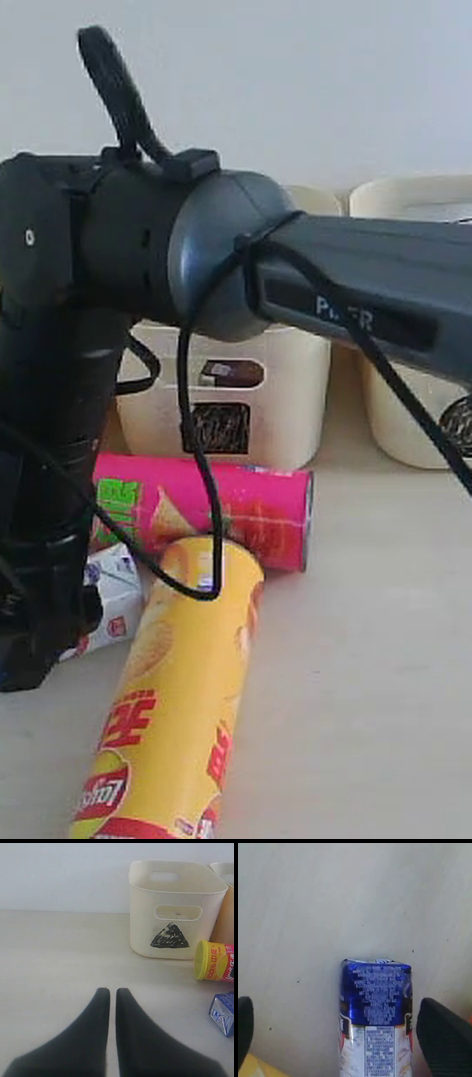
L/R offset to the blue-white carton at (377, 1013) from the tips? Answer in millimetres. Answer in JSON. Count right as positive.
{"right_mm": 22}
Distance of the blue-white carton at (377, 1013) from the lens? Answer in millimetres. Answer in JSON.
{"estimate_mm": 139}
